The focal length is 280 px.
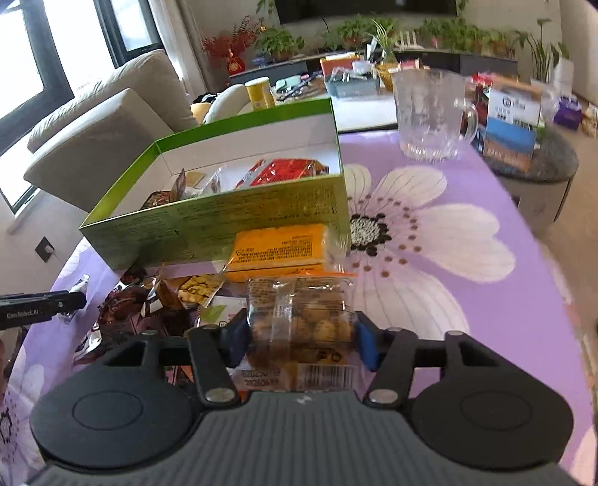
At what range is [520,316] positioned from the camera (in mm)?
142

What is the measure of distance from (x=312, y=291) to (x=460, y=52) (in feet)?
8.539

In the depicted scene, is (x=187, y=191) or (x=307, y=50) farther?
(x=307, y=50)

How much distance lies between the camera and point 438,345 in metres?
0.081

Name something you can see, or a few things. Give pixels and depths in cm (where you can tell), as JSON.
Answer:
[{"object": "glass mug", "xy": [429, 116]}, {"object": "orange packet", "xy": [276, 254], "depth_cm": 18.3}]

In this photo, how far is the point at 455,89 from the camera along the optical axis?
0.712 ft

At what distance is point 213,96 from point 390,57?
1.018 metres

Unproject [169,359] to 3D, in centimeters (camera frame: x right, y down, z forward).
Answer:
(-4.4, 3.6, 8.0)

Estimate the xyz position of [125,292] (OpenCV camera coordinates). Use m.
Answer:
(-0.133, 0.032, 0.178)

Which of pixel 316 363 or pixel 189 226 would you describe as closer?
pixel 316 363

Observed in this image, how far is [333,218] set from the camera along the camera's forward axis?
20.3 cm

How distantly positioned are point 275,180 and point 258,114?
13.8cm

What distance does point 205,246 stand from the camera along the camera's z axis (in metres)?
0.231

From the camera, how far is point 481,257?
184 millimetres

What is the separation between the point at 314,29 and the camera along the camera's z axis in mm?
1794

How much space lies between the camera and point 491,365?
6.4 cm

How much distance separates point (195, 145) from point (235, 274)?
10.85 inches

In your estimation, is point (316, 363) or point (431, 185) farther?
point (431, 185)
